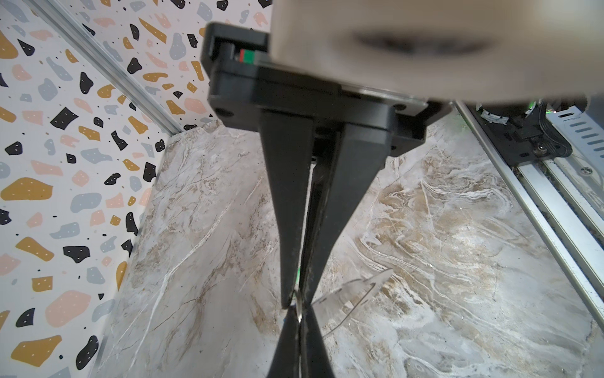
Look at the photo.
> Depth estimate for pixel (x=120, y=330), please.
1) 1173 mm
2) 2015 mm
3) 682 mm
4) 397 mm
4)
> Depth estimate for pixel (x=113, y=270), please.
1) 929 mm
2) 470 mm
2)
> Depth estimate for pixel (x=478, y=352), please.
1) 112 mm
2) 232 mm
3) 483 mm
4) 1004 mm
2)
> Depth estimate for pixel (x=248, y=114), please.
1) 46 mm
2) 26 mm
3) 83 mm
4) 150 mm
3)
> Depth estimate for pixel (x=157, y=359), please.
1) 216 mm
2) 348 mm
2)
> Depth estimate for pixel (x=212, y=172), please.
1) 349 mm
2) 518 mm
2)
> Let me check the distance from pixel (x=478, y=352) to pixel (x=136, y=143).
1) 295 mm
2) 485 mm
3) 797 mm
3)
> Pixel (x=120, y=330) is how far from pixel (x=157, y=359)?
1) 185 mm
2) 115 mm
2)
